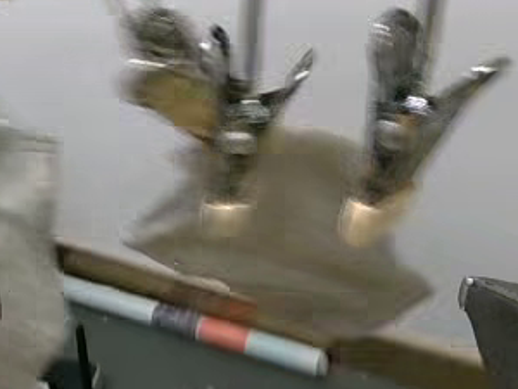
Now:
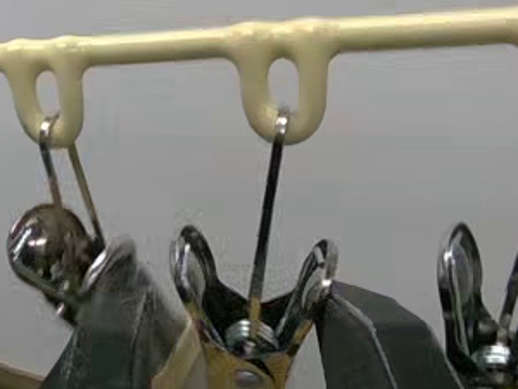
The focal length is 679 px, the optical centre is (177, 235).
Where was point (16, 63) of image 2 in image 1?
out of view
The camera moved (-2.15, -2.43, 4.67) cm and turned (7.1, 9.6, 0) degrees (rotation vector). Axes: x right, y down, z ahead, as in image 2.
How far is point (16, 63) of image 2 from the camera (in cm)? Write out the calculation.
Same point in image 1: out of view, so can't triangulate
Depth by eye ≈ 13.2 cm
